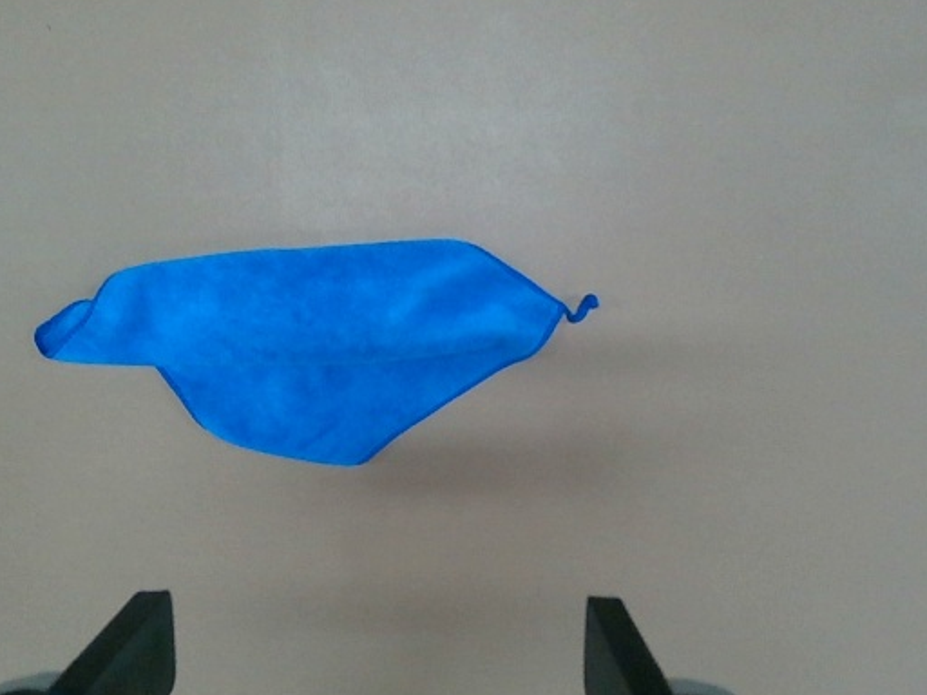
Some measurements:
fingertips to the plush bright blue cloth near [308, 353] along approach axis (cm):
38.0
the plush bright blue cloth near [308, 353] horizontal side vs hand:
left
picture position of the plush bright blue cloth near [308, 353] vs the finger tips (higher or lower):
higher
